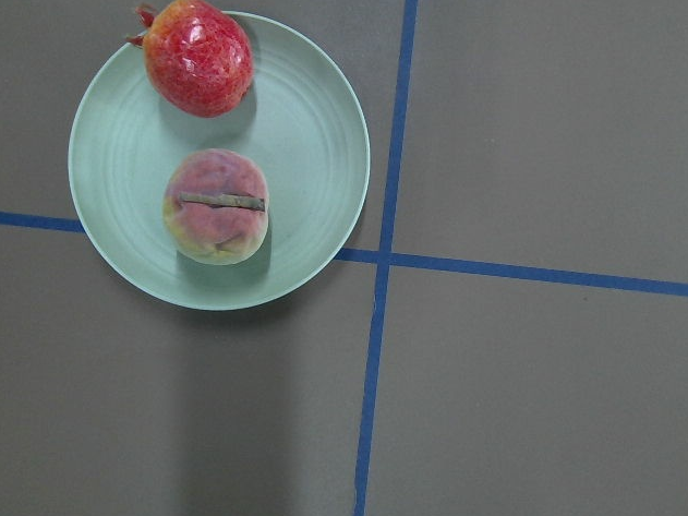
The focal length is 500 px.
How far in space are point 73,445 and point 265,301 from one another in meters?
0.199

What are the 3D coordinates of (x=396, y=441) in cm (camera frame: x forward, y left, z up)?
(40.7, -4.2, -14.8)

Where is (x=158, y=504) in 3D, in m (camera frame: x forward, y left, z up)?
(0.403, 0.149, -0.198)

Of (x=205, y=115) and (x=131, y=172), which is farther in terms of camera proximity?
(x=131, y=172)

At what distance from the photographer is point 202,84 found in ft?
1.132

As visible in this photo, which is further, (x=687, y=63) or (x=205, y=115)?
(x=687, y=63)

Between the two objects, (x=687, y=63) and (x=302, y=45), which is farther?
(x=687, y=63)

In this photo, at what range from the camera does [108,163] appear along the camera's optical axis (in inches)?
15.64

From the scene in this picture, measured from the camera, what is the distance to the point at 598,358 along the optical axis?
410mm

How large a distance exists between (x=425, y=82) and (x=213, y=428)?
0.332 metres

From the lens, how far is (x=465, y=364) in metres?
0.409

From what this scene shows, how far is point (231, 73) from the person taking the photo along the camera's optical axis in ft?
1.152

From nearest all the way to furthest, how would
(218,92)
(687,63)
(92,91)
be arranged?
(218,92)
(92,91)
(687,63)

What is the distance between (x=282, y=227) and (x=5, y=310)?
0.771ft

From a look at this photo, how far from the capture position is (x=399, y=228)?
413mm

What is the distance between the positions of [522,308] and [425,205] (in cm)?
11.5

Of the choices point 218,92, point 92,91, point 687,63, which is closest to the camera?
point 218,92

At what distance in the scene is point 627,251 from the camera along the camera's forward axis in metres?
0.414

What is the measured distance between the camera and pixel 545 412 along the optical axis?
1.340 ft

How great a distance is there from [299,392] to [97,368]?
0.164 metres

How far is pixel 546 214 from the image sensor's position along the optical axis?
0.414m

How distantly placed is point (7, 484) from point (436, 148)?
44.2 centimetres

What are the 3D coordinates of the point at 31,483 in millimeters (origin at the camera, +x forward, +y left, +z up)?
(403, 252, -182)
